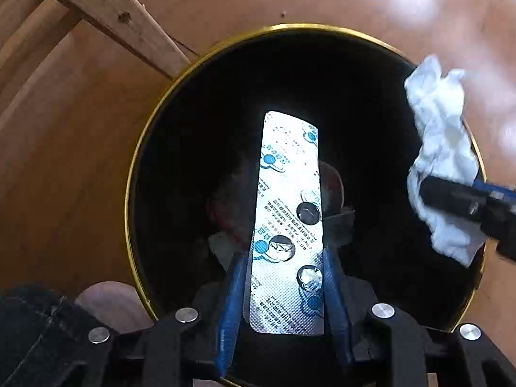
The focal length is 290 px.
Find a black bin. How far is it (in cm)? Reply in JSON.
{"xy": [146, 162], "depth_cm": 15.5}
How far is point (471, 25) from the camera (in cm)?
59.1
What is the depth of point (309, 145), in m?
0.15
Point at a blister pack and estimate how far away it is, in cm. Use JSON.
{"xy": [289, 219], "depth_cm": 12.8}
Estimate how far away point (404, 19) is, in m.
0.54
